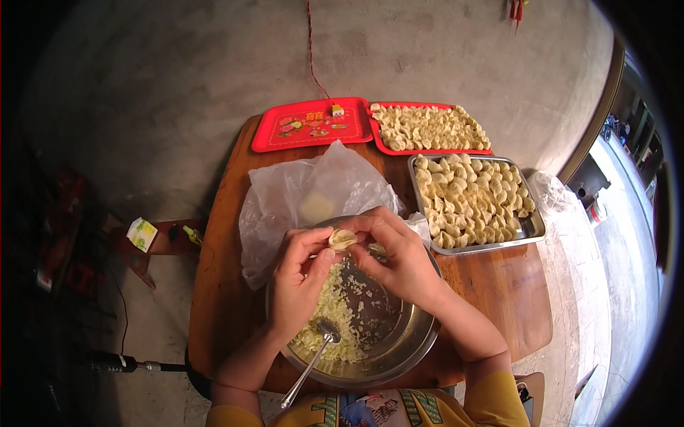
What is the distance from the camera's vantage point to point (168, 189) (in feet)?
3.560

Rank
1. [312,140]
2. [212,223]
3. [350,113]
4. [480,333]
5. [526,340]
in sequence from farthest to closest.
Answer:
[350,113]
[312,140]
[212,223]
[526,340]
[480,333]

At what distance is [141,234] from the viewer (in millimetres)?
669

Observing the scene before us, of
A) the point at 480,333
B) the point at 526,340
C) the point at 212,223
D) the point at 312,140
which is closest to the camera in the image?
the point at 480,333

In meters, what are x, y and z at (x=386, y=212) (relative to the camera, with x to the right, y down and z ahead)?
(0.057, -0.006, 0.239)

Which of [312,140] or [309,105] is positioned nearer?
[312,140]

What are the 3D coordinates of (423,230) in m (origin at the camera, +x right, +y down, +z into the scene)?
(0.159, 0.022, 0.370)

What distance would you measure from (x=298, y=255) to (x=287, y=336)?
100mm

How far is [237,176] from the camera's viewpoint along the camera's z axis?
58.6cm

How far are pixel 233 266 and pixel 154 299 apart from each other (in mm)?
1252

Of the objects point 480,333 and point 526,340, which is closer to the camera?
point 480,333

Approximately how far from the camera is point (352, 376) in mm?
307

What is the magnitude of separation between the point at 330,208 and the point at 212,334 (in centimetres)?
38.0

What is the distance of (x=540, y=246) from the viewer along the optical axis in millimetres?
986

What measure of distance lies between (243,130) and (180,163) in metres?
0.533

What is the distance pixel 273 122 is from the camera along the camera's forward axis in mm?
694

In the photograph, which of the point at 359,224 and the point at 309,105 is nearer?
the point at 359,224

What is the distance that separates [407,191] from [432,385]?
431mm

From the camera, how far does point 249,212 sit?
0.481 m

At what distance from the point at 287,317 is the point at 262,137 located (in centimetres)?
57.2

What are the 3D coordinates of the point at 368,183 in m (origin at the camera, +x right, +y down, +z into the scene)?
(0.069, -0.071, 0.445)

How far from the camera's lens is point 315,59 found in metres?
0.585

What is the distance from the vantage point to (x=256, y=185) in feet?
1.607
